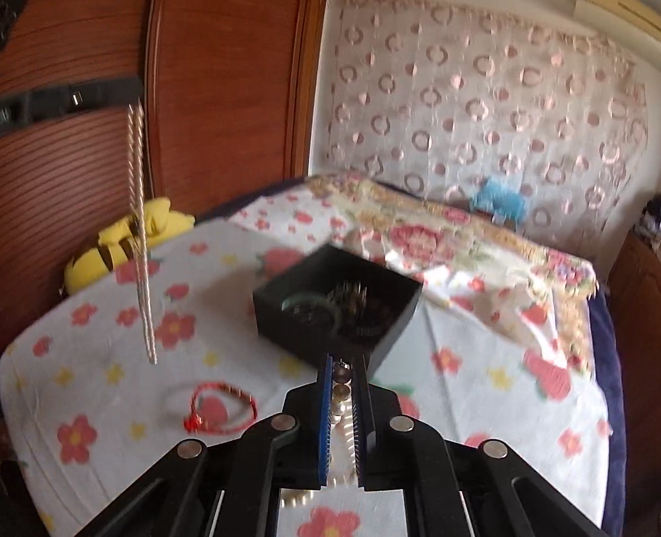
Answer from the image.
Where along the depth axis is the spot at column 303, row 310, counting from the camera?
I'd estimate 0.32 meters.
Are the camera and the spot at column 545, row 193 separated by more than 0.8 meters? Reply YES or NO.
YES
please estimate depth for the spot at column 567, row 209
The depth is 1.48 meters.
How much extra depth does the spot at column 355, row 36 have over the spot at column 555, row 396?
1.46 meters farther.
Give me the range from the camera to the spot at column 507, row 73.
1.35 meters from the camera.
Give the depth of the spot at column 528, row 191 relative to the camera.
That's 1.63 meters.
